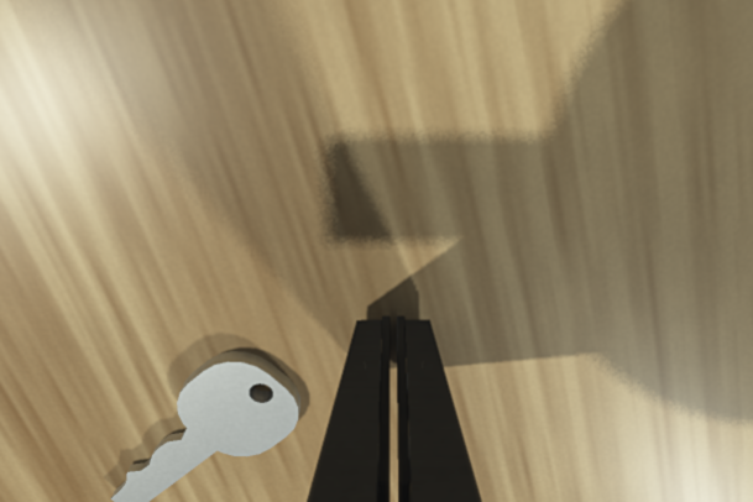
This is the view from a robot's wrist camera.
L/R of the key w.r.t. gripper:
left
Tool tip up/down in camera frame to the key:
down
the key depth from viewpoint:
11.9 centimetres
